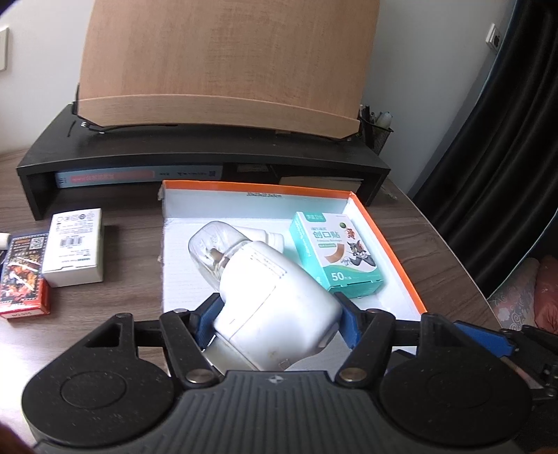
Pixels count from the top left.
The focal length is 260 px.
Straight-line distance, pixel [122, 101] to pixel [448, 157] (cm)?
79.5
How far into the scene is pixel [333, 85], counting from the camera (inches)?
12.4
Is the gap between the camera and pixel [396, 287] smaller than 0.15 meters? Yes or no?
No
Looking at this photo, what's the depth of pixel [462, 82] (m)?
0.511
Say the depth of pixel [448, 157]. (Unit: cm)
62.7
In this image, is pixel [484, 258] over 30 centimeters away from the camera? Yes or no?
Yes
